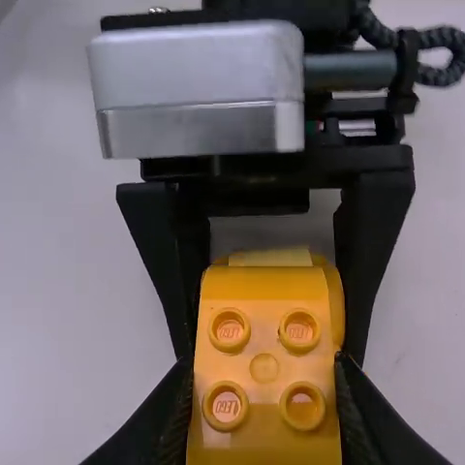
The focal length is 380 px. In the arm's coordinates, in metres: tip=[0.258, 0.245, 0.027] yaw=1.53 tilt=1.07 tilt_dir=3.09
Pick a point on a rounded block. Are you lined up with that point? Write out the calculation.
Rounded block: pixel (266, 366)
Where the gripper would land if lowered vertically: (263, 376)
Error right in the picture ≈ 0.001 m
Error up in the picture ≈ -0.002 m
Picture right, in the arm's axes = (cos(yaw), sin(yaw)) = (cos(1.53), sin(1.53)) = (0.041, 0.999)
Picture up, in the arm's axes = (-sin(yaw), cos(yaw)) = (-0.999, 0.041)
Move = error right · picture right + error up · picture up = 0.001 · (0.041, 0.999) + (-0.002) · (-0.999, 0.041) = (0.002, 0.001) m
Target = tip + move = (0.258, 0.245) + (0.002, 0.001) = (0.260, 0.246) m
Length of the move = √(0.002² + 0.001²) = 0.002 m
Lined up (within 0.02 m)? 0.002 < 0.02, so yes
